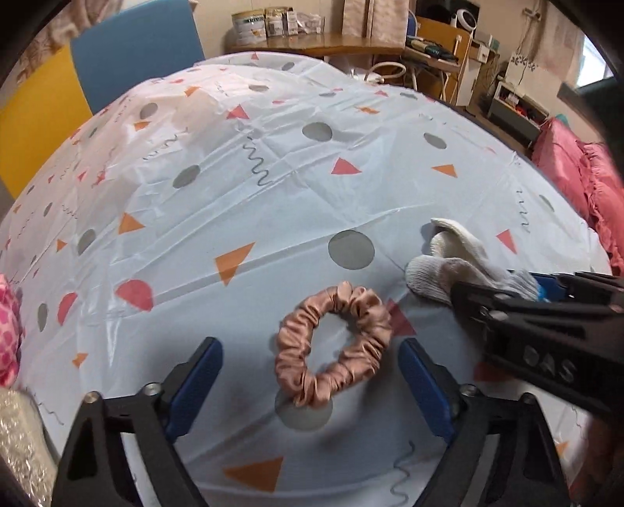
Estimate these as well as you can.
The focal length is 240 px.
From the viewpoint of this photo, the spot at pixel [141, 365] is 12.0 cm away.
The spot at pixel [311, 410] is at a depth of 11.2 cm.
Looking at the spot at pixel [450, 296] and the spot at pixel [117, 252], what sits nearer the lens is the spot at pixel [450, 296].
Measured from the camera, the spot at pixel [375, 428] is 10.5 cm away.
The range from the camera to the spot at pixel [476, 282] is 11.7 cm.
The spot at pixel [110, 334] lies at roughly 12.7 cm from the camera.
